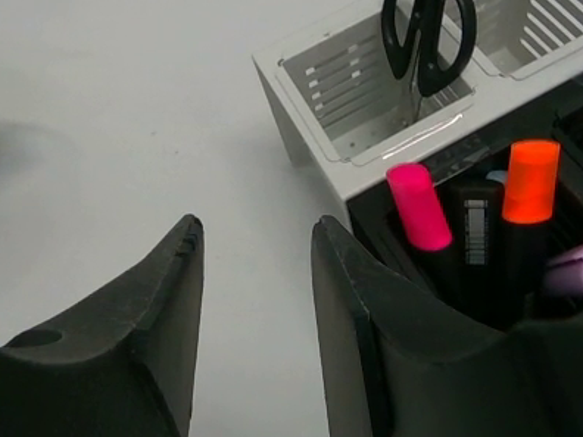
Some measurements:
Is the white container at x=554, y=13 farther from the right or left edge of the photo?
Answer: Left
Using pixel coordinates with the origin at the top-left corner, does the orange highlighter at x=533, y=158 have a smaller x value than the pink highlighter at x=423, y=217?
Answer: No
Suppose you trimmed away the right half of the picture. Would most of the white container at x=554, y=13 remain?
Answer: No
To get closer to the pink highlighter at x=423, y=217, which way should the gripper slide sideways in the camera's view, left or right?
Answer: Right
